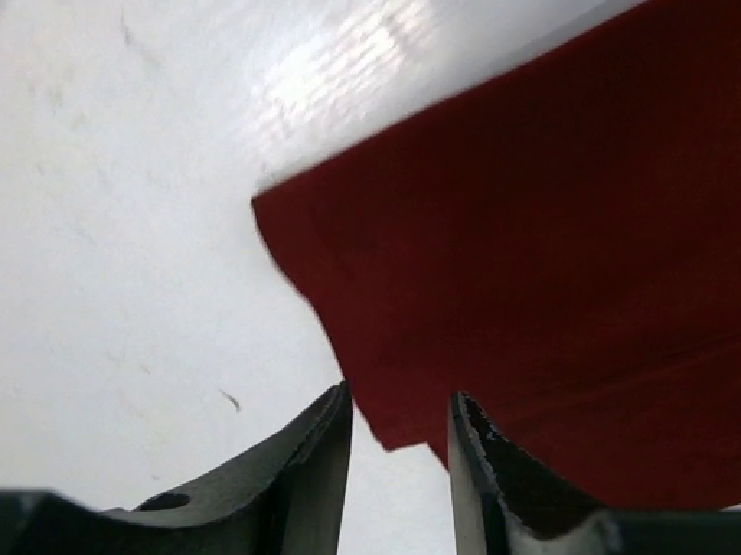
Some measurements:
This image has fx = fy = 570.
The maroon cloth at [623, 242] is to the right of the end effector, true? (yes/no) Yes
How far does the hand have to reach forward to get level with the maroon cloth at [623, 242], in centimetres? 7.2
